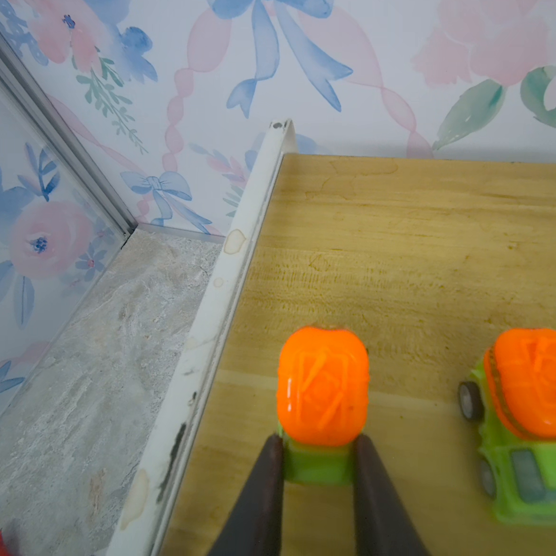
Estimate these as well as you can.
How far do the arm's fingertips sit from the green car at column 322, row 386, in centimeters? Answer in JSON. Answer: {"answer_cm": 2.6}
